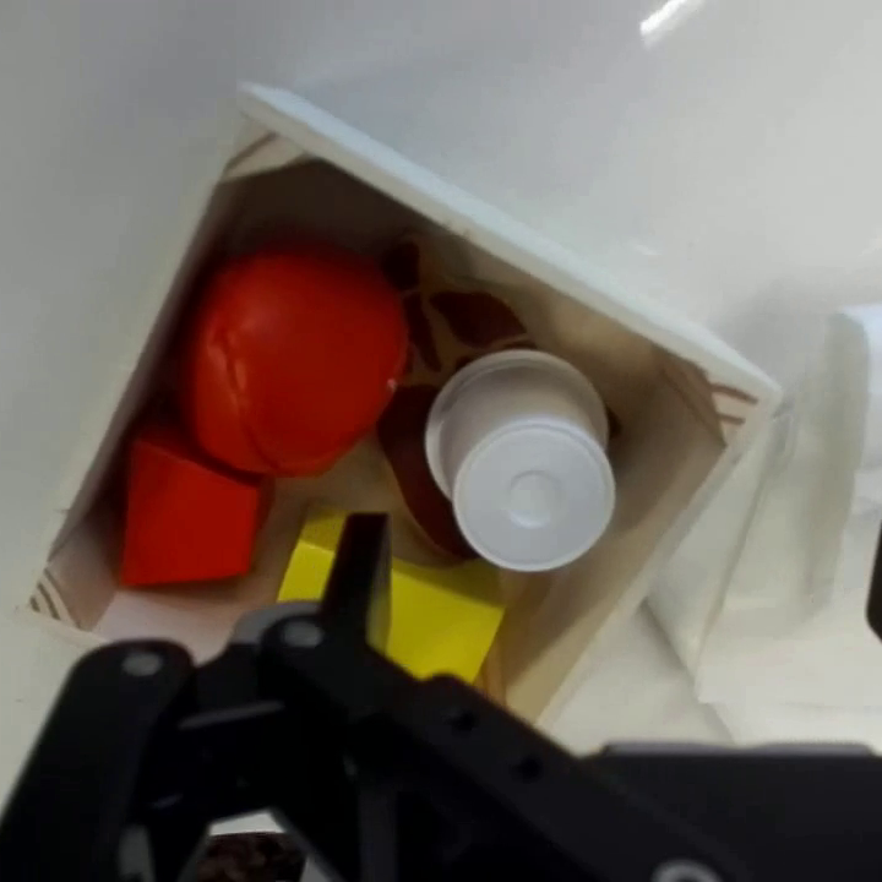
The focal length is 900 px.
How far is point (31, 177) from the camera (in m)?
0.240
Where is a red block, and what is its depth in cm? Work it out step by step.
Position in the image: (191, 520)
Edge pixels: (124, 505), (263, 516)
Apparent size = sqrt((263 - 124)^2 + (516 - 505)^2) = 139 px
Real size: about 3.4 cm
Distance from the camera = focal length * real size / apparent size = 900 * 3.4 / 139 = 22.0 cm
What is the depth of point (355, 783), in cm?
9.8
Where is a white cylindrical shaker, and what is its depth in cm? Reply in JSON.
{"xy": [534, 494], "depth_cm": 20.3}
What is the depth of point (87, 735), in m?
0.095
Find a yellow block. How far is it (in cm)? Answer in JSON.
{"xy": [434, 613], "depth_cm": 24.0}
